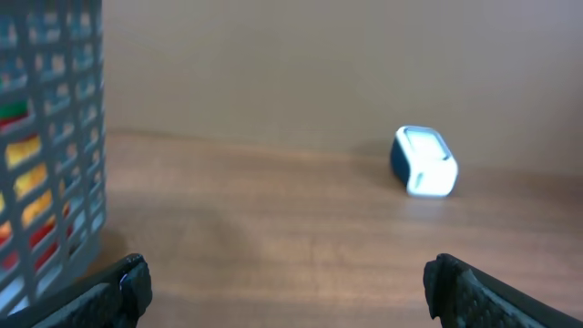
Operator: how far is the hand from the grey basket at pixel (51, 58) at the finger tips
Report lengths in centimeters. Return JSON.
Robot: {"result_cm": 21.1}
